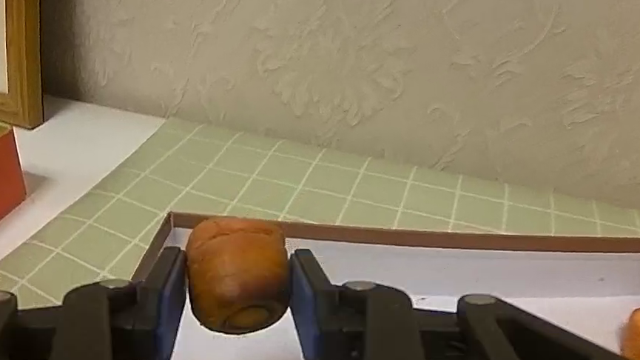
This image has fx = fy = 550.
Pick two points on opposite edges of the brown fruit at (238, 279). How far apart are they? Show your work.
Physical span ≈ 3.3 cm
Endpoints: (234, 217), (243, 334)
Span in the image = √((243 - 234)² + (334 - 217)²) = 117 px
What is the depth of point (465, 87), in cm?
41.6
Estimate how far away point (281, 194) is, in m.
0.397
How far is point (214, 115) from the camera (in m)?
0.527
